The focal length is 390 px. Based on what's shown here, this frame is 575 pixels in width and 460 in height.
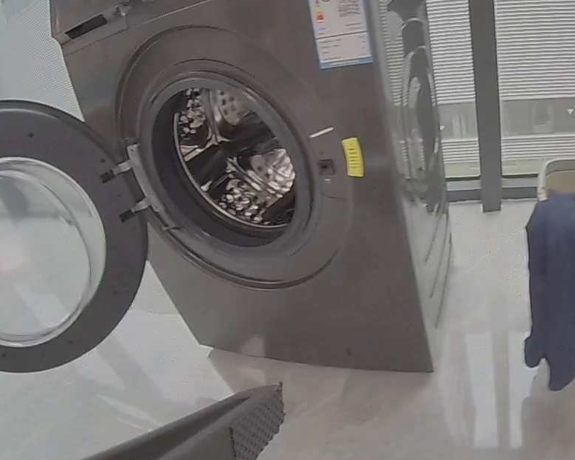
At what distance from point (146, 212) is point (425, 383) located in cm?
63.1

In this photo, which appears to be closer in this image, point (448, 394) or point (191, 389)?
point (448, 394)

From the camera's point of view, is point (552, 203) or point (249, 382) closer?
point (552, 203)

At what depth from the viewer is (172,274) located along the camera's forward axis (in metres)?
0.867

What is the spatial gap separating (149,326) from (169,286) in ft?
1.102

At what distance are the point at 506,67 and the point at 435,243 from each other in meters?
0.681

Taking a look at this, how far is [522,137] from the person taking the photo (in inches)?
41.45

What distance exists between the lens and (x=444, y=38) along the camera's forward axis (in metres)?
0.970

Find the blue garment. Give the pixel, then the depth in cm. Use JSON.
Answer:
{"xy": [571, 280], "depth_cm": 40.3}

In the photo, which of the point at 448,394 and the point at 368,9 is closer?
the point at 368,9

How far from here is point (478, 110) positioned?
0.947 meters

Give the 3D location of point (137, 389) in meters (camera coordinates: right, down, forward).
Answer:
(-0.387, 0.384, 0.965)

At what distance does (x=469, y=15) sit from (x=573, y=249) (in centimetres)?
73.8

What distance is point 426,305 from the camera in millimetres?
632

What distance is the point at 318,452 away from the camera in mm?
670

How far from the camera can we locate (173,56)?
0.564 m

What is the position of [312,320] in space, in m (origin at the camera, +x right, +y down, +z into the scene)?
(0.042, 0.171, 0.742)

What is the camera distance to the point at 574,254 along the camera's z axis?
0.396 meters
